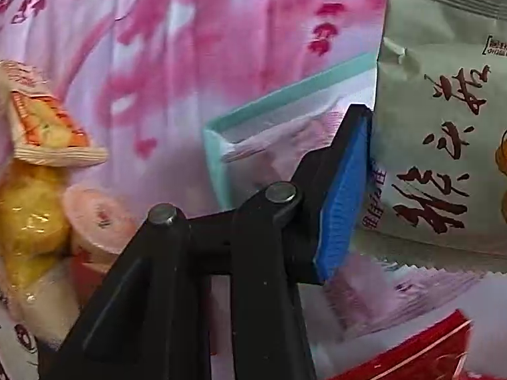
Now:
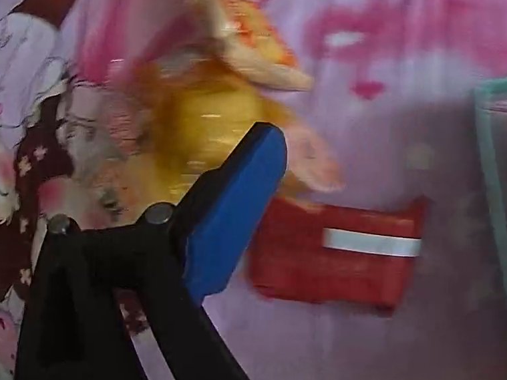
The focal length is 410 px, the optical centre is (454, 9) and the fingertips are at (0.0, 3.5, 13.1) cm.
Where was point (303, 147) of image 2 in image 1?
[97, 216]
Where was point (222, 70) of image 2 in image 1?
[18, 168]
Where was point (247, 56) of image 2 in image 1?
[32, 151]
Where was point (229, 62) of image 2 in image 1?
[24, 159]
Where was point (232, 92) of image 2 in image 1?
[26, 185]
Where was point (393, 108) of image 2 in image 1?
[166, 160]
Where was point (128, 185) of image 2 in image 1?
[1, 278]
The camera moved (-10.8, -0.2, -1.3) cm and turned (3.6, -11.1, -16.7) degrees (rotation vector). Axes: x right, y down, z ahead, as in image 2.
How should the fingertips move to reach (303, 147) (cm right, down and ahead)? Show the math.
In image 1: (97, 216)
Lens distortion: too large to triangulate
Depth ≈ 17.1 cm
Right of the camera ≈ -6.9 cm
Down from the camera ≈ 6.3 cm
Offset = (right, down, depth) − fingertips = (-6.9, 6.3, 17.1) − (0.0, 3.5, 13.1) = (-6.9, 2.8, 4.0) cm
Between the fingers? no
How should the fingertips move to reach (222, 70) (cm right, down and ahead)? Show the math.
In image 1: (18, 168)
Lens distortion: too large to triangulate
Depth ≈ 14.8 cm
Right of the camera ≈ -9.5 cm
Down from the camera ≈ 2.5 cm
Offset = (right, down, depth) − fingertips = (-9.5, 2.5, 14.8) − (0.0, 3.5, 13.1) = (-9.5, -1.0, 1.7) cm
Between the fingers? no
